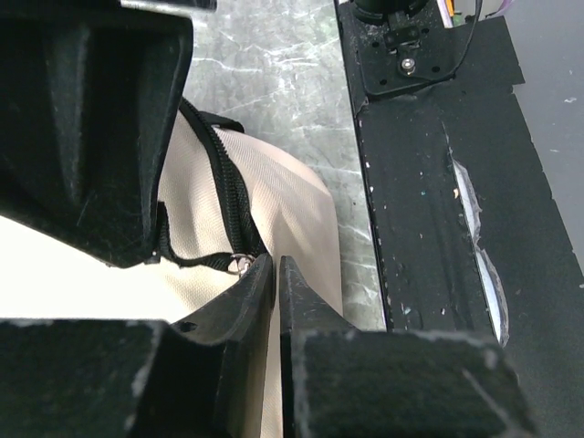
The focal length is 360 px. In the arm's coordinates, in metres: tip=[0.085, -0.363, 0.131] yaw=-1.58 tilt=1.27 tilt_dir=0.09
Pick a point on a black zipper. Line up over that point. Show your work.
Black zipper: pixel (224, 174)
Where the gripper would land: (332, 304)
Error right in the picture ≈ -0.019 m
Error up in the picture ≈ 0.037 m
Picture right, in the arm's axes = (cos(yaw), sin(yaw)) = (cos(-1.58), sin(-1.58)) = (-0.009, -1.000)
Picture up, in the arm's axes = (-sin(yaw), cos(yaw)) = (1.000, -0.009)
Move = error right × picture right + error up × picture up = -0.019 × (-0.009, -1.000) + 0.037 × (1.000, -0.009) = (0.037, 0.019) m
Target = tip + move = (0.085, -0.363) + (0.037, 0.019) = (0.122, -0.344) m
Distance to move = √(0.037² + 0.019²) = 0.042 m
Lined up before the move (within 0.02 m)? 0.042 ≥ 0.02, so no
